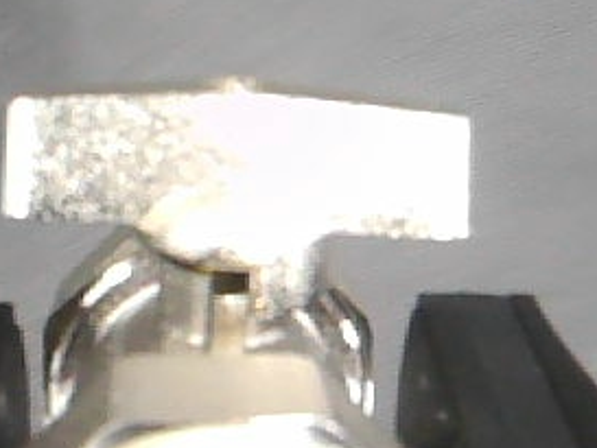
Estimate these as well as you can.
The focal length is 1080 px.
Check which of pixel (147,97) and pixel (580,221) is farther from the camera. Pixel (580,221).
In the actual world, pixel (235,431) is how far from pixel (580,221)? Roughly 219 millimeters.
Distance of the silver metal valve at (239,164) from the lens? Roughly 103 millimeters.
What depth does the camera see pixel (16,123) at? Roughly 106 millimeters.
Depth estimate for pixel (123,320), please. Roughly 109 millimeters.
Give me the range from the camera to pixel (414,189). Roughly 108 millimeters.
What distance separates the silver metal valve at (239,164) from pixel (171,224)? Roughly 9 millimeters.
